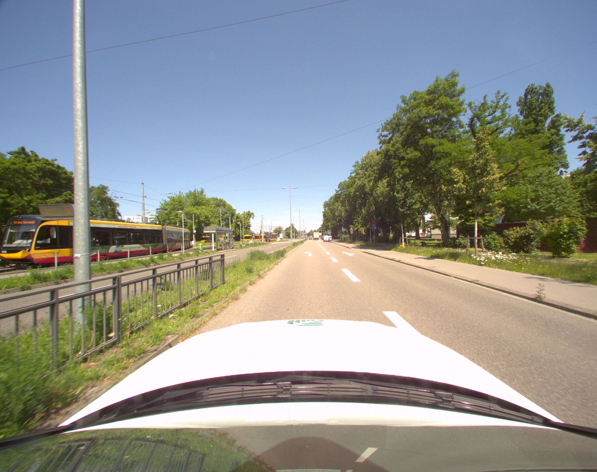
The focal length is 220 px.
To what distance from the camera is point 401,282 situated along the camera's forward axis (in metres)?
7.15

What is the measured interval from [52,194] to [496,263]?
56.1 meters

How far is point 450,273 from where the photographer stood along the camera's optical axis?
27.4ft

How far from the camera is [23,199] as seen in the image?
29.3 metres

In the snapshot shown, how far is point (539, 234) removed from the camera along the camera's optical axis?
40.1ft

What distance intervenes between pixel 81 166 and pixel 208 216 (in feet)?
271

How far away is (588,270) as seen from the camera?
6.79 meters

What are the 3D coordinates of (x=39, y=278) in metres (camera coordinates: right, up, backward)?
(-10.43, -1.73, -8.86)

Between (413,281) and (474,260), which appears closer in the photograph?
(413,281)

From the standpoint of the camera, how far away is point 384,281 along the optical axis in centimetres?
738

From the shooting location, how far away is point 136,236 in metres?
25.1

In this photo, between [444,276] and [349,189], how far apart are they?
40.0 meters

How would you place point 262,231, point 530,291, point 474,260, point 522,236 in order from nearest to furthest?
1. point 530,291
2. point 474,260
3. point 522,236
4. point 262,231

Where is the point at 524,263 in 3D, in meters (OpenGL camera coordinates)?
(8.48, -1.08, -8.53)

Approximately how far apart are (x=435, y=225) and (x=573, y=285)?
4948cm

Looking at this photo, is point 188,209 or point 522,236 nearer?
point 522,236

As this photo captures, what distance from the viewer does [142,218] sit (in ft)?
116

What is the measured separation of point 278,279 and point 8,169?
4169cm

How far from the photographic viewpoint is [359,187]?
38868mm

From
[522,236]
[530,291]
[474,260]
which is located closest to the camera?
[530,291]

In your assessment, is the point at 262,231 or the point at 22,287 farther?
the point at 262,231

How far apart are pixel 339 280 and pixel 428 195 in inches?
987

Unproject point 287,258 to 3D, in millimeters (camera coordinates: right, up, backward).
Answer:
(-1113, -1688, -16073)
